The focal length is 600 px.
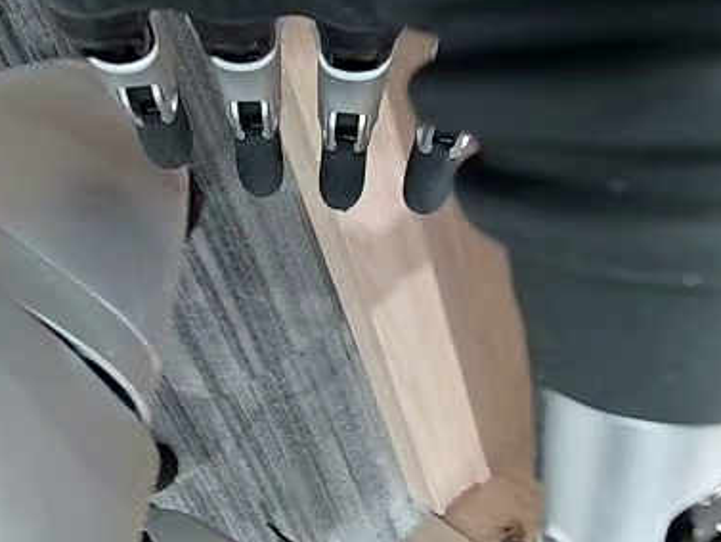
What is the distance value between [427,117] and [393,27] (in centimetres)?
1.2

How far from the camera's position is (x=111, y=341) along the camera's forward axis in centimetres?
14.6

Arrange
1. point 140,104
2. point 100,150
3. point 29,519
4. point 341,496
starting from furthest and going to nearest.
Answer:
point 341,496
point 100,150
point 140,104
point 29,519

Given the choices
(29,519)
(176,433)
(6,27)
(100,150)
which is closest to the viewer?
(29,519)

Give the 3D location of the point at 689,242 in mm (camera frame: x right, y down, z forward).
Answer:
(28, -2, 55)

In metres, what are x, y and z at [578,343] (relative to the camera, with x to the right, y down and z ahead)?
(0.023, 0.008, 0.065)

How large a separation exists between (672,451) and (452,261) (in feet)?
2.371

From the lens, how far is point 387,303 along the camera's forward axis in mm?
741

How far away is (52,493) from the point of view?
113 millimetres

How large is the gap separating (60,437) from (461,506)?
828mm

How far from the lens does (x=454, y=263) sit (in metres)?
0.787

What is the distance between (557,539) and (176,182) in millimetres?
198

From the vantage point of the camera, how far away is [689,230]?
55 millimetres

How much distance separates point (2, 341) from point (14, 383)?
1.1 centimetres

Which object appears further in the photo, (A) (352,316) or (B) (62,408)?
(A) (352,316)

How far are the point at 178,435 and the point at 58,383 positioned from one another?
59.0cm

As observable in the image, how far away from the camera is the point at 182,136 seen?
0.493 feet

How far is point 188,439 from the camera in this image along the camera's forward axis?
2.234 ft

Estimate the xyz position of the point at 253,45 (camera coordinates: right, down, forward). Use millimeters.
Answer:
(-22, -44, 123)

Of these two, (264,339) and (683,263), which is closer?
(683,263)

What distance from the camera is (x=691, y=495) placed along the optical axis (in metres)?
0.070

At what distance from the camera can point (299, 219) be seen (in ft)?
2.379

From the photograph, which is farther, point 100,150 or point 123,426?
point 100,150
